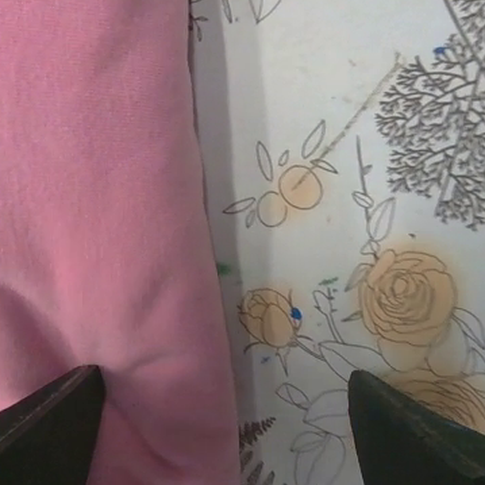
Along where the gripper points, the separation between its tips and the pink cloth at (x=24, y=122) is 3.9 cm.
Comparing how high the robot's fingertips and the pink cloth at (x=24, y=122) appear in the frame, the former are lower.
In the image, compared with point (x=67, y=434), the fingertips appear higher.
